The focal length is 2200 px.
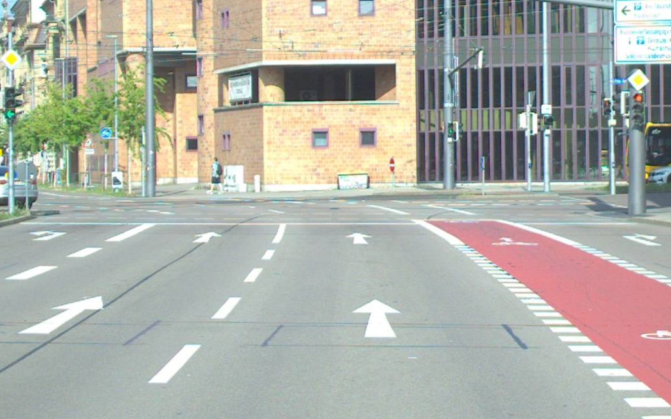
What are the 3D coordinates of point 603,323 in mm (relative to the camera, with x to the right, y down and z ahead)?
(2487, 1053, 20326)

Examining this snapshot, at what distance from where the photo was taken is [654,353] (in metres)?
17.3

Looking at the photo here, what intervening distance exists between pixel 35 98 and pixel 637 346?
38.6 metres

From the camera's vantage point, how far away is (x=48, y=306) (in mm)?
21840

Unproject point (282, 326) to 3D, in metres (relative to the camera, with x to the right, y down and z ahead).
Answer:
(-0.48, 1.05, 19.83)

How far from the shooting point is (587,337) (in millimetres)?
18868

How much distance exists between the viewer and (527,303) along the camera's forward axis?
23.1 meters

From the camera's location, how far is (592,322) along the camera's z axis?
66.5ft

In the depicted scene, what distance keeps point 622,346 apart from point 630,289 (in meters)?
7.96

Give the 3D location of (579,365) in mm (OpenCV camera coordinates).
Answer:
(1815, 1153, 16338)

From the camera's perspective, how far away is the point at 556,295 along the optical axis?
24.7 m

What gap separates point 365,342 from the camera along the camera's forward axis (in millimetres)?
18199

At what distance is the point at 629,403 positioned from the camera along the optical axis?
13587 millimetres

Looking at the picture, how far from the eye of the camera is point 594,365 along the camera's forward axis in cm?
1635
